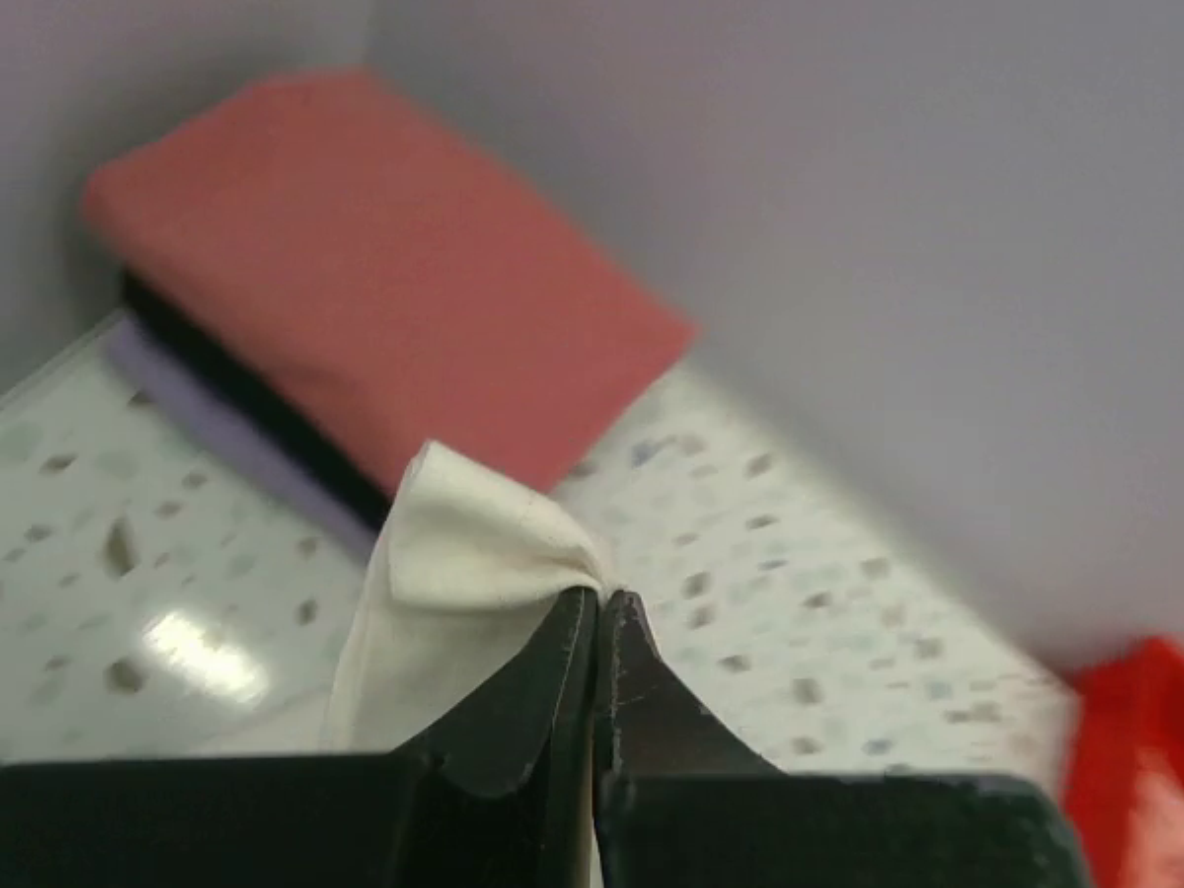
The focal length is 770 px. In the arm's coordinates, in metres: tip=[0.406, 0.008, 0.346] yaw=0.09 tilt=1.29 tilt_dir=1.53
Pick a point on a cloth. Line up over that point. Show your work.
Cloth: pixel (182, 340)
Where the gripper would land: (370, 749)
Offset right in the picture: about -0.133 m
Offset up in the picture: about 0.203 m
Picture right, in the arm's axes = (cos(yaw), sin(yaw)) = (cos(0.09), sin(0.09)) = (0.996, 0.090)
Picture up, in the arm's axes = (-sin(yaw), cos(yaw)) = (-0.090, 0.996)
Move = offset right * picture right + offset up * picture up = -0.133 * (0.996, 0.090) + 0.203 * (-0.090, 0.996) = (-0.151, 0.190) m
New position = tip + move = (0.406, 0.008) + (-0.151, 0.190) = (0.255, 0.198) m
Distance to move = sqrt((-0.151)^2 + 0.190^2) = 0.243 m
Lined up before the move (within 0.02 m)? 0.243 >= 0.02, so no
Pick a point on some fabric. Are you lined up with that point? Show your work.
Fabric: pixel (391, 281)
Where the gripper would land: (370, 749)
Offset right in the picture: about -0.034 m, after correcting for the viewing angle (in raw pixels, the point is right of the landing spot)
Offset up in the picture: about 0.236 m
Picture right, in the arm's axes = (cos(yaw), sin(yaw)) = (cos(0.09), sin(0.09)) = (0.996, 0.090)
Picture up, in the arm's axes = (-sin(yaw), cos(yaw)) = (-0.090, 0.996)
Move = offset right * picture right + offset up * picture up = -0.034 * (0.996, 0.090) + 0.236 * (-0.090, 0.996) = (-0.055, 0.232) m
New position = tip + move = (0.406, 0.008) + (-0.055, 0.232) = (0.351, 0.240) m
Distance to move = sqrt((-0.055)^2 + 0.232^2) = 0.238 m
Lined up (within 0.02 m)? 0.238 >= 0.02, so no
